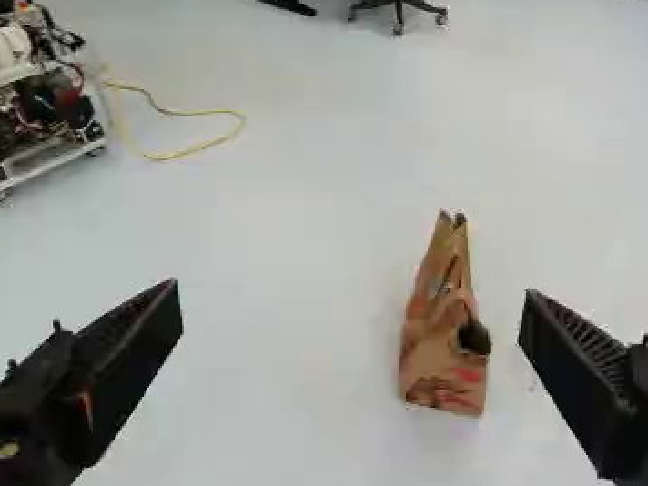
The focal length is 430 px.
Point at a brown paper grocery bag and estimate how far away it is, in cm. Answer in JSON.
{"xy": [445, 337], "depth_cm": 85.3}
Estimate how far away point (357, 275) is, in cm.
124.3
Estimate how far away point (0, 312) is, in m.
1.114
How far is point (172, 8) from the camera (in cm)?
298.9
